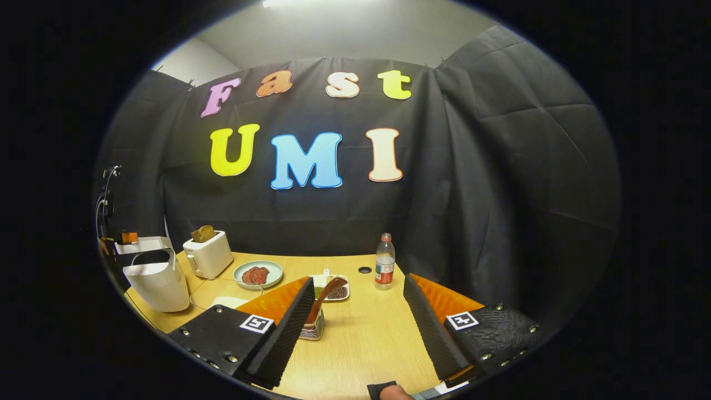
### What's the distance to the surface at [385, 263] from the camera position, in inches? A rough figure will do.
21

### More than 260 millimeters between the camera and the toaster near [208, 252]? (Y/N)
Y

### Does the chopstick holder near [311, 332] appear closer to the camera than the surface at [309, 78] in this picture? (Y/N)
Y

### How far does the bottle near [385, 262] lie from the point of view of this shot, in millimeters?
539

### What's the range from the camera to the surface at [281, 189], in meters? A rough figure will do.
0.84

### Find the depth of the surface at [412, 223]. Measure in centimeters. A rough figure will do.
92

